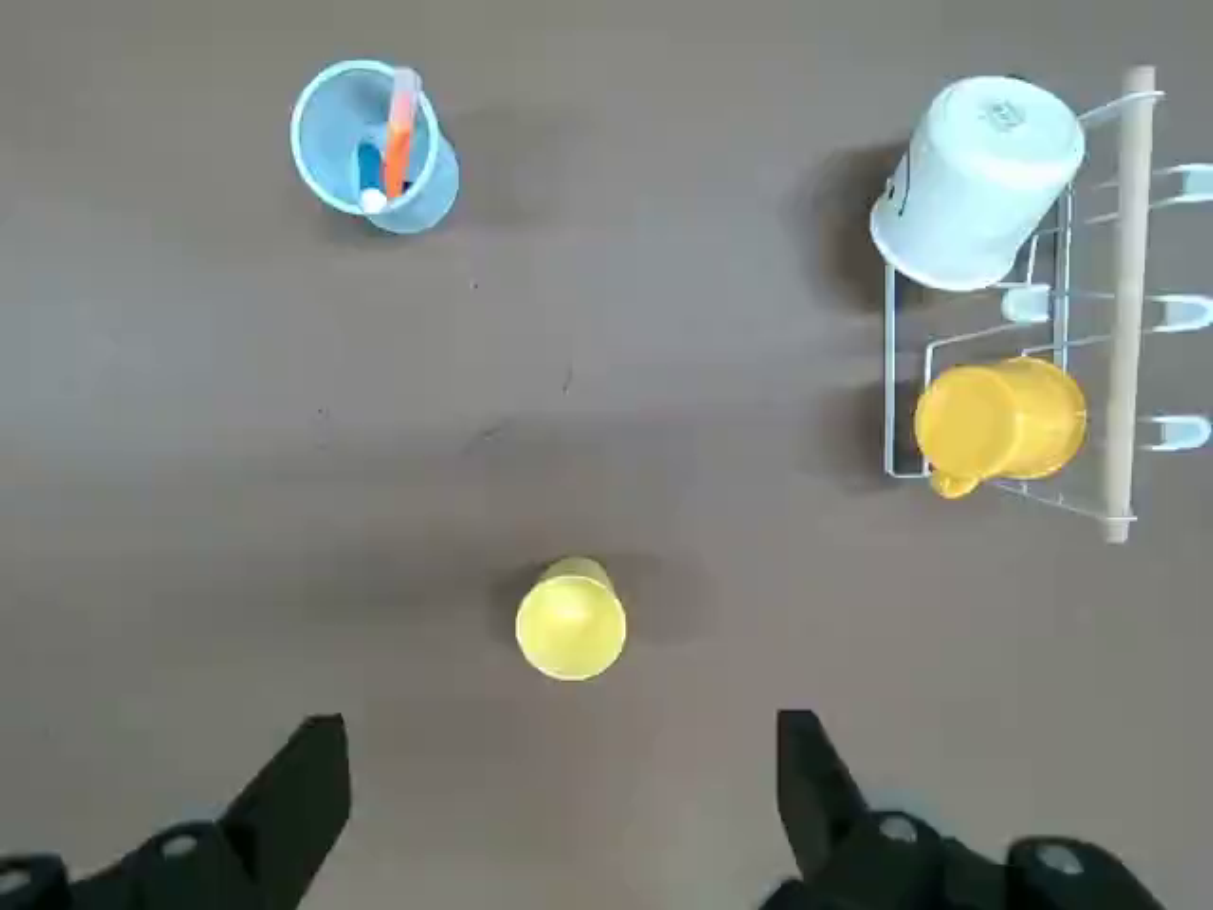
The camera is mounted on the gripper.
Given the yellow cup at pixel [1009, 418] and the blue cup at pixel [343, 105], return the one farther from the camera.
The blue cup is further away.

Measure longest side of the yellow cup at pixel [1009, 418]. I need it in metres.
Maybe 0.096 m.

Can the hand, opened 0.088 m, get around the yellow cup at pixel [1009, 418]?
yes

